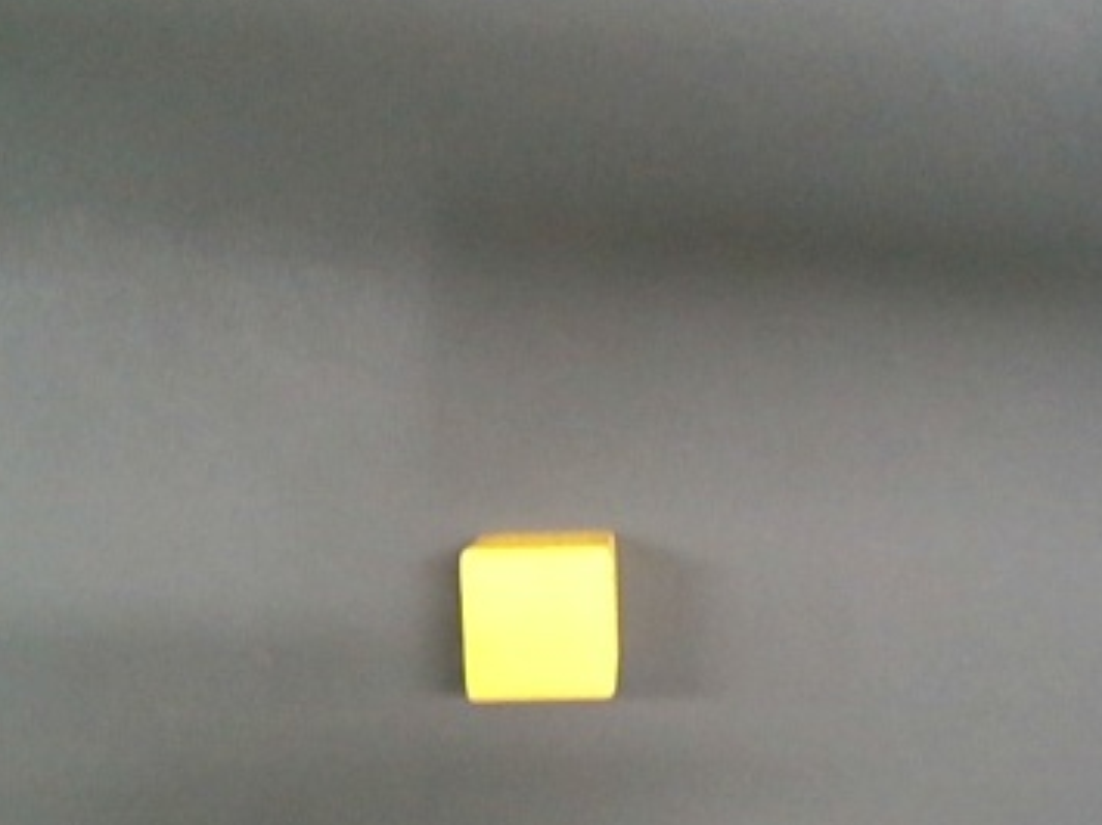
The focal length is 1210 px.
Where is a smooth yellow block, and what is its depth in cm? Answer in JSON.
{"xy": [538, 593], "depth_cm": 39.3}
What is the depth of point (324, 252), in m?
0.433
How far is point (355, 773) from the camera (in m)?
0.449
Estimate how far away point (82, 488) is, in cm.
43.9
